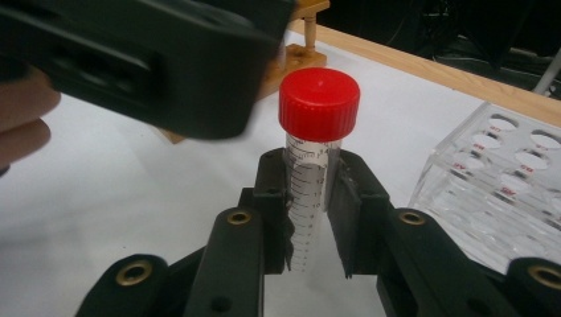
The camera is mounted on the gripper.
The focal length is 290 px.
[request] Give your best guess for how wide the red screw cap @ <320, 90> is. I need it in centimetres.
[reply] 1.7 cm.
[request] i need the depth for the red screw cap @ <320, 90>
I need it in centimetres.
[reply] 6.1 cm.
